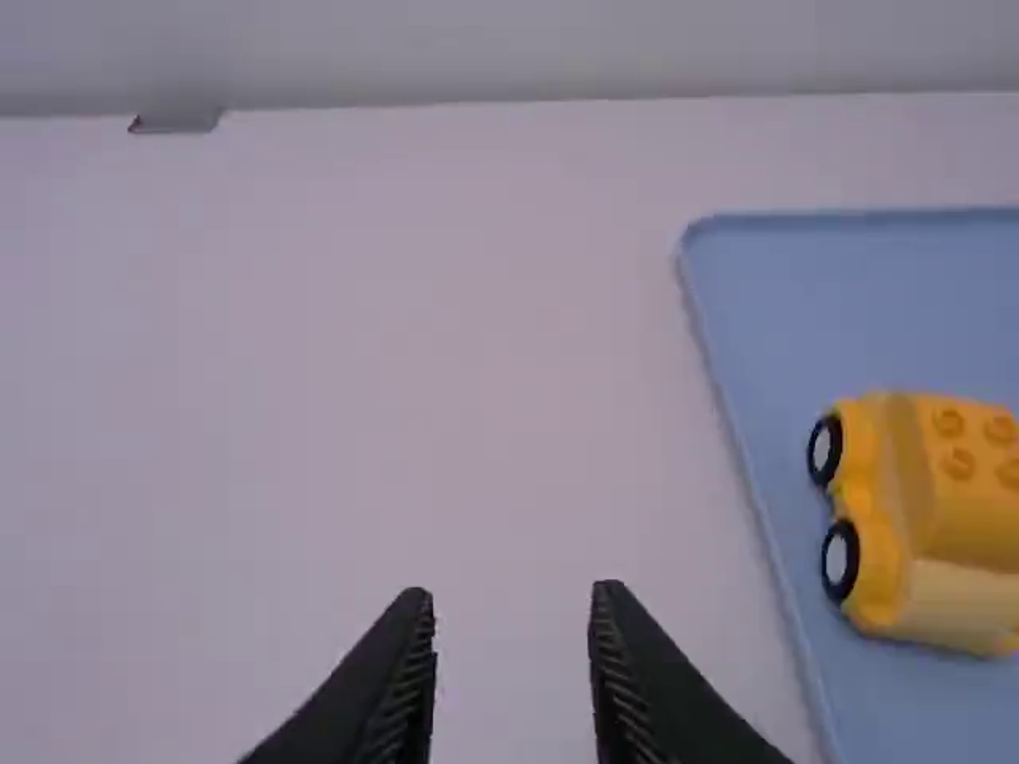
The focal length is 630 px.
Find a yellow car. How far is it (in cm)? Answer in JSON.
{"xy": [940, 518], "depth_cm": 19.6}
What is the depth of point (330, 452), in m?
0.281
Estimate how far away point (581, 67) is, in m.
0.488
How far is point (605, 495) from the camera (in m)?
0.265
